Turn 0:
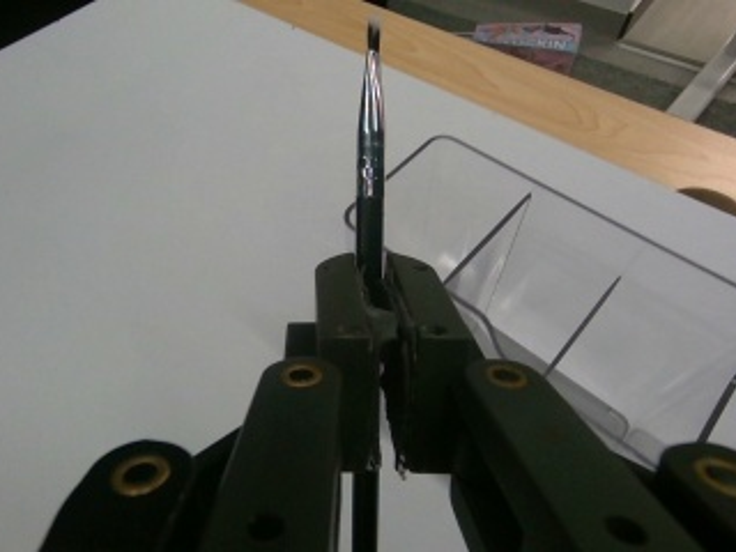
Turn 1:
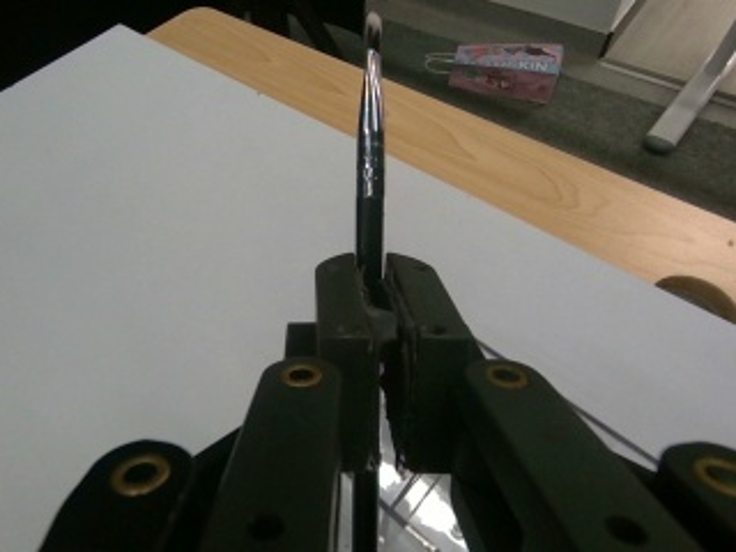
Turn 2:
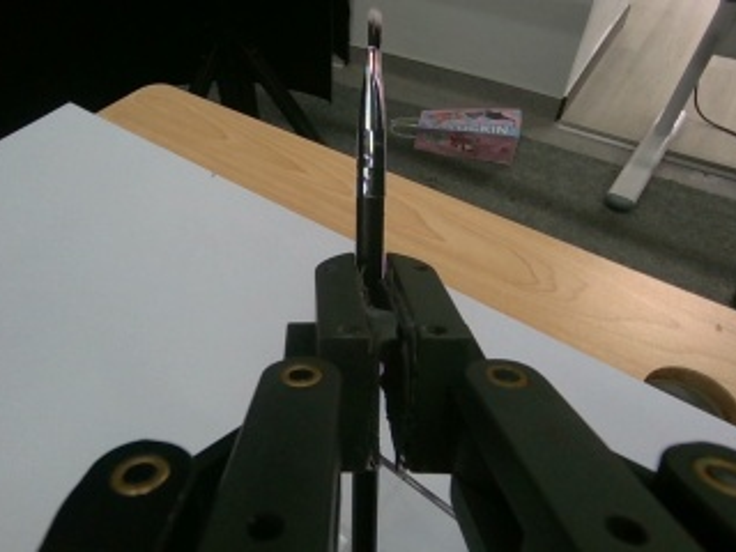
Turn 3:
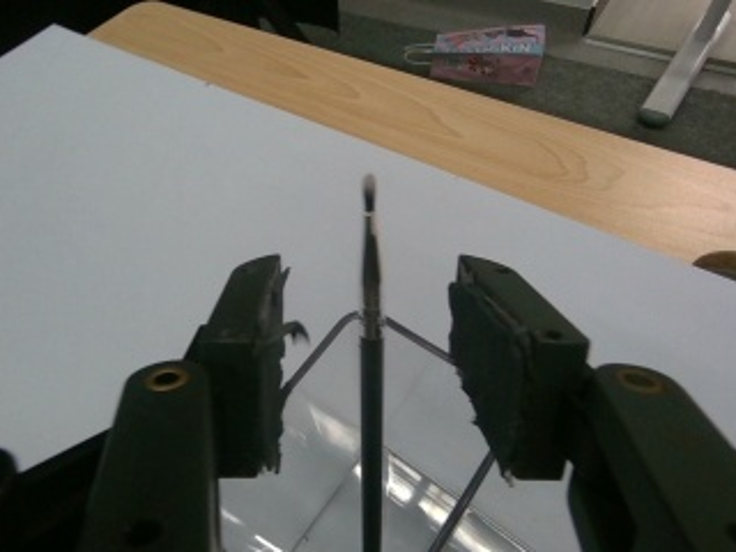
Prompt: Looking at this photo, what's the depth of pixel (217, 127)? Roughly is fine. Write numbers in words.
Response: Thirty-three centimetres

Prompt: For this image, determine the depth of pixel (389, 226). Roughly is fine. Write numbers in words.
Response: Twenty-seven centimetres

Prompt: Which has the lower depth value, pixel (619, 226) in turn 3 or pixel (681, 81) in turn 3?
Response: Pixel (619, 226) in turn 3

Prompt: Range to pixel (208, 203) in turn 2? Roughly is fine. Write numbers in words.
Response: Thirty-six centimetres

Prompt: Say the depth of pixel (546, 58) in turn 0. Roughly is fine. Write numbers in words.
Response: One hundred thirty-eight centimetres

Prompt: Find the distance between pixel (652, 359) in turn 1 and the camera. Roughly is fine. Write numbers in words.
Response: Twenty-eight centimetres

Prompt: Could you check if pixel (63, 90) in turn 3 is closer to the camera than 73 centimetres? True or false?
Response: True

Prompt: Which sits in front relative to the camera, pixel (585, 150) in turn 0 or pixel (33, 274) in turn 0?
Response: Pixel (33, 274) in turn 0

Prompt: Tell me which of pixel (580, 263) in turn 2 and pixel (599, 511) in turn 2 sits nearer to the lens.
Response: Pixel (599, 511) in turn 2

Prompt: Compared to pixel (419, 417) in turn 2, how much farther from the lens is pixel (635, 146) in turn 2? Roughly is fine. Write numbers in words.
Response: One hundred forty-one centimetres

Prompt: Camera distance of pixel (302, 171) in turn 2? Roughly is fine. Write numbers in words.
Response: Forty-two centimetres

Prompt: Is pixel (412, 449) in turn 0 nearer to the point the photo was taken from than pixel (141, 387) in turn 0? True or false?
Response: True

